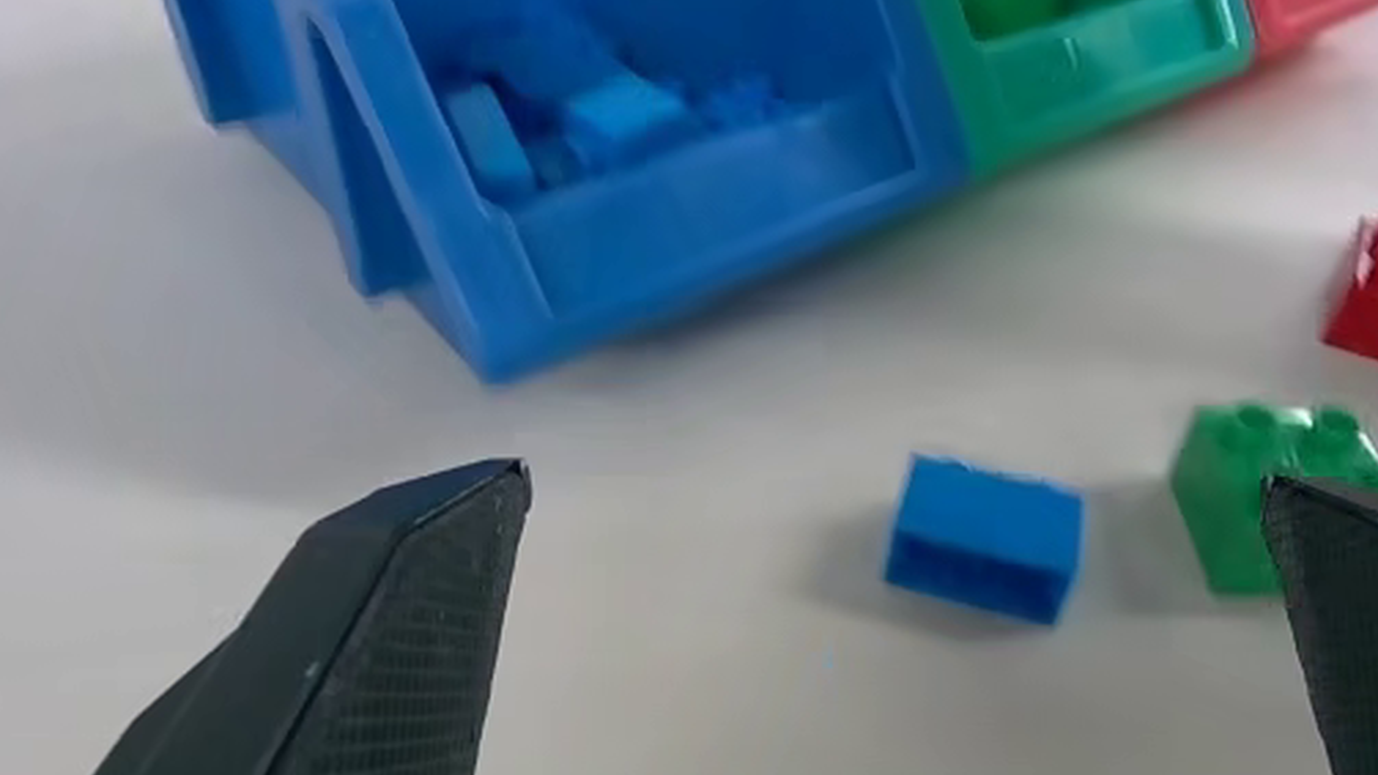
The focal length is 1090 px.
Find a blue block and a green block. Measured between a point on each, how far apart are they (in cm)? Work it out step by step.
Blue block: pixel (982, 540), depth ≈ 18.0 cm
Green block: pixel (1239, 445), depth ≈ 19.9 cm
Difference in the image plane ≈ 5.3 cm
Depth difference = 19.9 − 18.0 = 1.9 cm
Straight-line distance = √(difference in the image plane² + depth difference²) = √(5.3² + 1.9²) = 5.6 cm
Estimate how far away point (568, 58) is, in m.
0.288
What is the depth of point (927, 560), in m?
0.183
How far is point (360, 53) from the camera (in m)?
0.177
